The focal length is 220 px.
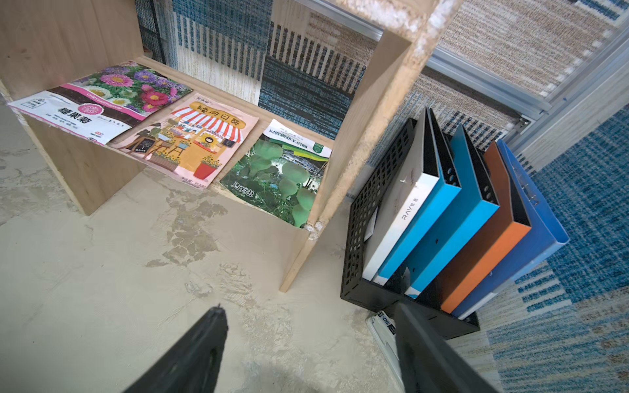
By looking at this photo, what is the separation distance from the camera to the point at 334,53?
0.469 meters

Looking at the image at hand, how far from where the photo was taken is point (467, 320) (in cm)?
43.1

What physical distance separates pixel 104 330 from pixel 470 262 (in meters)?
0.572

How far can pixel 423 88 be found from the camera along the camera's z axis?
471 millimetres

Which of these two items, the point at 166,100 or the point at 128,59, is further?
the point at 128,59

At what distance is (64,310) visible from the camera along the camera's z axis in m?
0.319

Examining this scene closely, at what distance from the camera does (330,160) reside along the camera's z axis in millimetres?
361

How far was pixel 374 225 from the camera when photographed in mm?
477

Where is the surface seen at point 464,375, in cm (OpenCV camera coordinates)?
(4.2, 4.6, 6.0)

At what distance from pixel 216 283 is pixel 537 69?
2.289 ft

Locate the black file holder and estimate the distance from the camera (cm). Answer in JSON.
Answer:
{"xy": [367, 204], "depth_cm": 52.7}

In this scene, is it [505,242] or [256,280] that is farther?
[256,280]

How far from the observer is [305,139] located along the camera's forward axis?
40.0 centimetres

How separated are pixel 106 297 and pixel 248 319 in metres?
0.220

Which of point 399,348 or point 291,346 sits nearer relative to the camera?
point 399,348

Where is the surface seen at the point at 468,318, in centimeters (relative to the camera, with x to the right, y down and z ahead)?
(30.8, 22.6, 43.1)

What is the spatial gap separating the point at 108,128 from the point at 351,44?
0.434 metres

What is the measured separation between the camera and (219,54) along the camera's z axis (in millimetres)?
522
